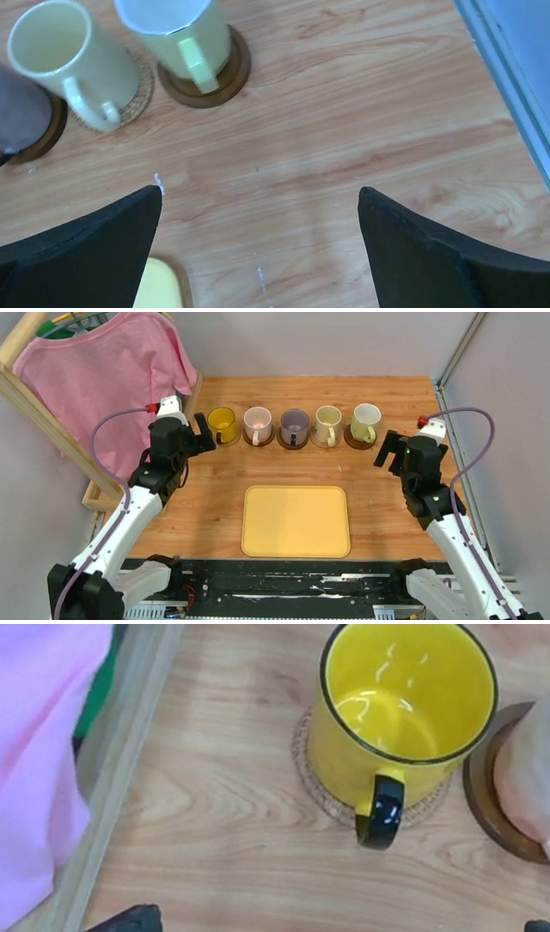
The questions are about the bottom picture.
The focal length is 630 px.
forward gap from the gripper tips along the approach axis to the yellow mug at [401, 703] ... 23.9 centimetres.
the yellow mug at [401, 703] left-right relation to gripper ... Right.
